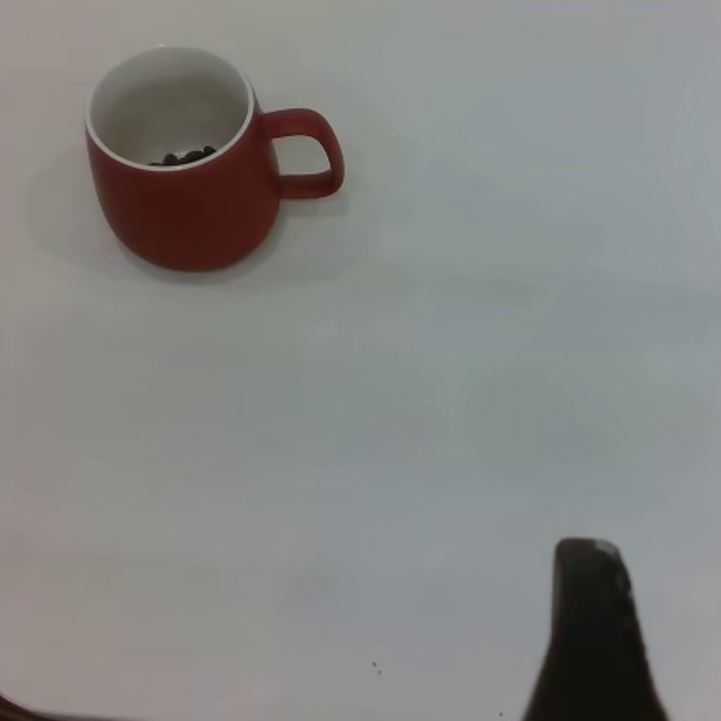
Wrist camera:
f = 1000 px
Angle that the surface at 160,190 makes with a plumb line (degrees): 3
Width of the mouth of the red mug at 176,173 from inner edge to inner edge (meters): 0.074
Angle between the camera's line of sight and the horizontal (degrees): 64
